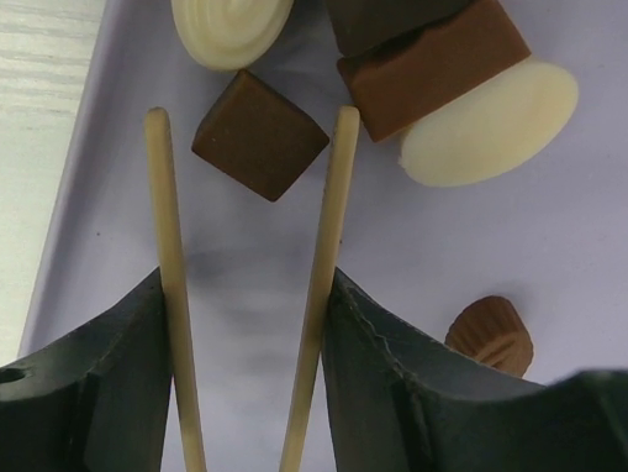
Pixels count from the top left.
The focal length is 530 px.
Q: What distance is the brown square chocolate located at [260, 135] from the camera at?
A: 4.6 in
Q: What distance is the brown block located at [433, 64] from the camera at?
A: 4.4 in
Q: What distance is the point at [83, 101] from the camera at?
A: 4.7 in
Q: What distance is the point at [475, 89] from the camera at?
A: 4.6 in
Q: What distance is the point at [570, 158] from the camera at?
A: 6.0 in
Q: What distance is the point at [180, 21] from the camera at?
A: 4.1 in
